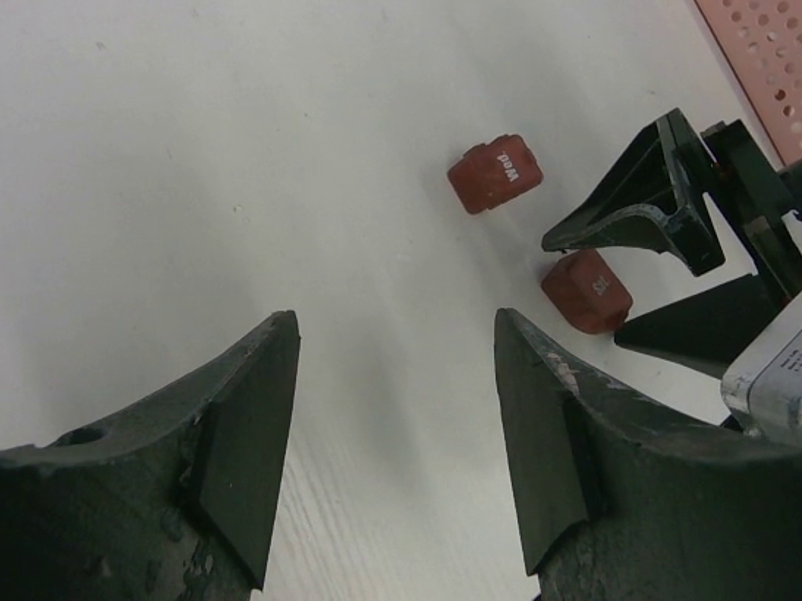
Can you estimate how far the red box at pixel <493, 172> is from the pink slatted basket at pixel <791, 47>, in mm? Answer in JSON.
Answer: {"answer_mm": 338}
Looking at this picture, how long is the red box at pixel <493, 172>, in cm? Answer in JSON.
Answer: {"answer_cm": 4}
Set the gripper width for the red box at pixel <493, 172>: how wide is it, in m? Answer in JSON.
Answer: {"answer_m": 0.03}
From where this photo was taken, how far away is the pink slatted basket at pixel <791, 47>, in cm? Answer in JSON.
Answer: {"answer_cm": 44}
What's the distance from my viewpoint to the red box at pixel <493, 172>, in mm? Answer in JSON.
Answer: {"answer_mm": 266}
